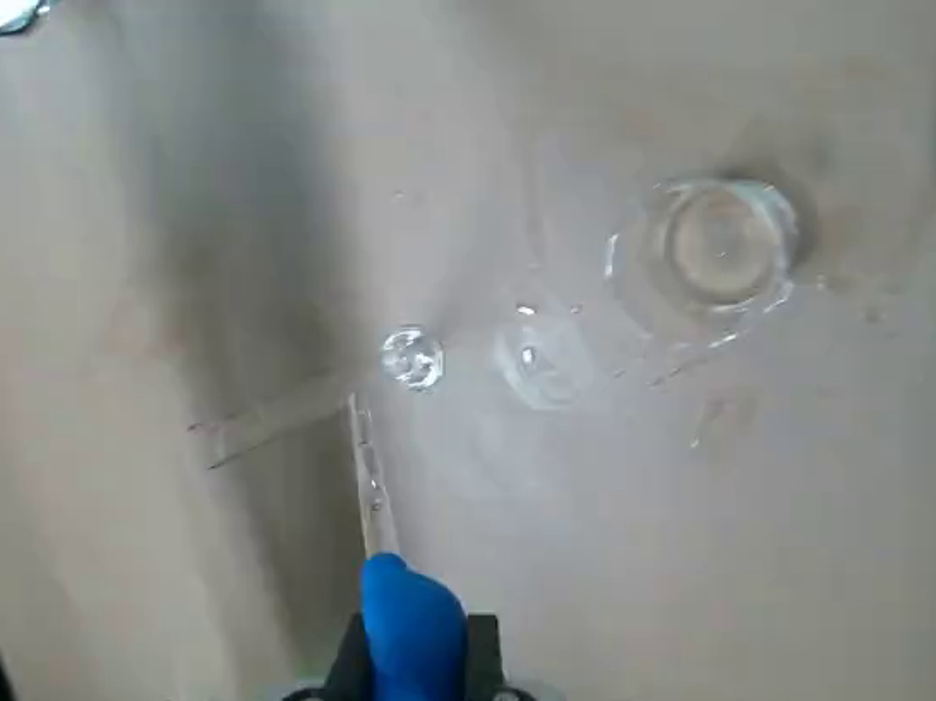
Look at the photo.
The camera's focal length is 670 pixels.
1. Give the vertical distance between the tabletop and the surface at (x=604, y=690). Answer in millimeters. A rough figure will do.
0 mm
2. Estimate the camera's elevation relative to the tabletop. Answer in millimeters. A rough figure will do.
492 mm
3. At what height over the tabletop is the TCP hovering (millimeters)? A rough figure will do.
384 mm
